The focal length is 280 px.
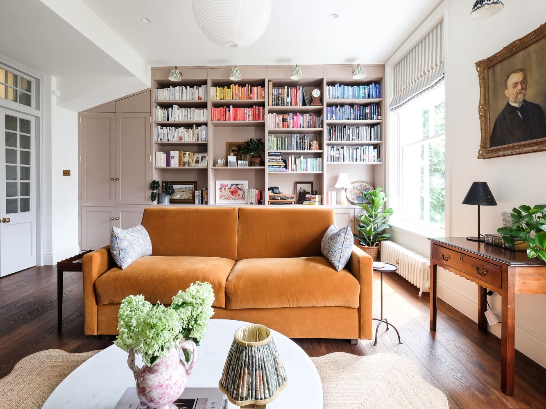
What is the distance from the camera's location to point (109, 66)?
3707 millimetres

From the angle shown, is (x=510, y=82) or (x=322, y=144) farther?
(x=322, y=144)

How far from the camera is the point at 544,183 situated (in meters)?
1.66

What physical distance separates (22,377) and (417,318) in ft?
8.83

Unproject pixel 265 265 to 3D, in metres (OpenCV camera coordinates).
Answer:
(-0.05, 0.46, 2.12)

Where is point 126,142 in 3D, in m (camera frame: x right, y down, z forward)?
(-2.22, -0.94, 4.39)

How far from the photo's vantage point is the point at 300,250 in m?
2.49

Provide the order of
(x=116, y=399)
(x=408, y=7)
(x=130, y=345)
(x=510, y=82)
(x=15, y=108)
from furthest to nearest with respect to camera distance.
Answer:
(x=15, y=108)
(x=408, y=7)
(x=510, y=82)
(x=116, y=399)
(x=130, y=345)

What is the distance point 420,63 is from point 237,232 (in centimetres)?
281

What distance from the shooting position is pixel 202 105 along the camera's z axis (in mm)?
4483

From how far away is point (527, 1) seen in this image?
1.75 metres

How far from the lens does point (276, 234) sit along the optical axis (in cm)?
254

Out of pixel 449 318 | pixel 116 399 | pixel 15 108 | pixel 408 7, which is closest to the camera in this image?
pixel 116 399

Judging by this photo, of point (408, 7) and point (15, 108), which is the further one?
point (15, 108)

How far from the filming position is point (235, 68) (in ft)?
12.4

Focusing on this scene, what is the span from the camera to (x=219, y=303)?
1914 millimetres

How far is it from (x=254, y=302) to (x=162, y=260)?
844mm

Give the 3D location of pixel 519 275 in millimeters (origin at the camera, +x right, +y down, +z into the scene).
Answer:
(1275, 364, 1410)

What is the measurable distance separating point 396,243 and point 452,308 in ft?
4.07

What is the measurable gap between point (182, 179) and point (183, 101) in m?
1.19

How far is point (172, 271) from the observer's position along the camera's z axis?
78.5 inches

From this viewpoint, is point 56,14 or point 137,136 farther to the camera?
point 137,136

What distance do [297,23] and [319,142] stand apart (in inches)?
66.3
